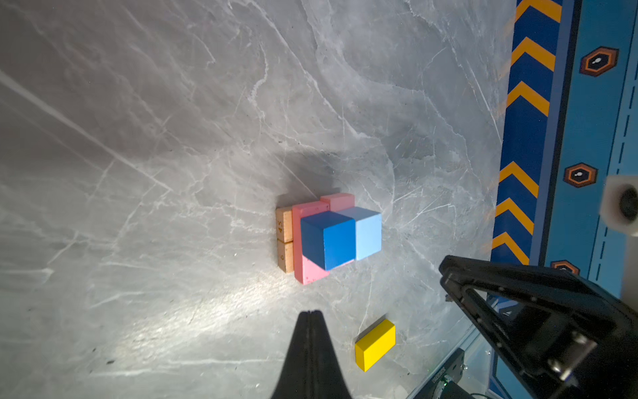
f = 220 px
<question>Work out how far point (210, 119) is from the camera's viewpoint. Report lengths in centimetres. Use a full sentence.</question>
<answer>The range from the camera to point (210, 119) is 15 cm.</answer>
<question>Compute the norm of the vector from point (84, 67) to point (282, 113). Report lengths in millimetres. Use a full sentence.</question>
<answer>The distance of point (84, 67) from point (282, 113) is about 118 mm.</answer>
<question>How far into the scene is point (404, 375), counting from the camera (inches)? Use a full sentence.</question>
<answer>The camera sees point (404, 375) at a depth of 15 in.</answer>
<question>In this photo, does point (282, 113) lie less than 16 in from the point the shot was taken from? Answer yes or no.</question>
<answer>yes</answer>
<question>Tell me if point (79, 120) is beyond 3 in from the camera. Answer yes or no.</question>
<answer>yes</answer>
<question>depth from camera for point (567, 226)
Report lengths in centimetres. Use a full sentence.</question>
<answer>The range from the camera to point (567, 226) is 50 cm.</answer>
